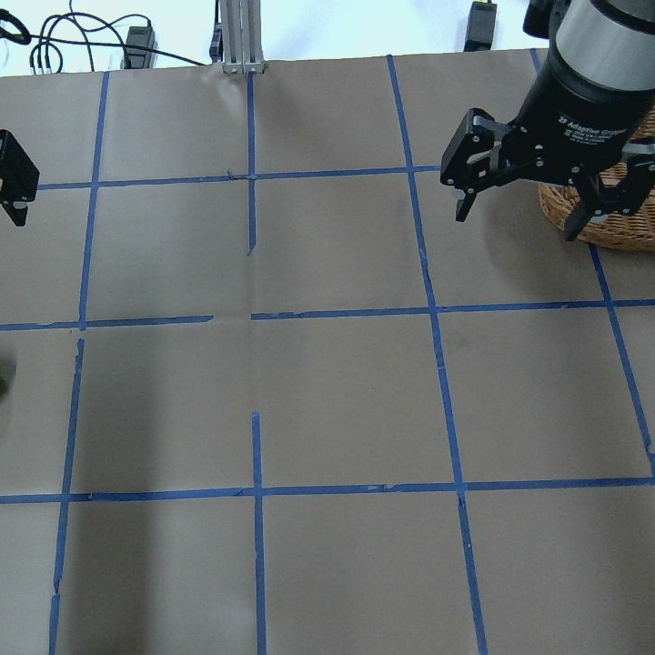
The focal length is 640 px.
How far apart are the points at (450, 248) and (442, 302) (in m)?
0.090
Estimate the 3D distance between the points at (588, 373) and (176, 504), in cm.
55.6
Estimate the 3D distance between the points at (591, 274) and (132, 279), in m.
0.644
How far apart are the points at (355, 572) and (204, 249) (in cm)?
48.2
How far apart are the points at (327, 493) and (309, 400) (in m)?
0.121
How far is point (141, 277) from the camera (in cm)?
91.7
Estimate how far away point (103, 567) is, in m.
0.760
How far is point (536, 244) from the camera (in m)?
0.906
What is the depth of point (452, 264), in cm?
90.1
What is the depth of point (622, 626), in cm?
70.9
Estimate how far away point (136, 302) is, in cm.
90.5
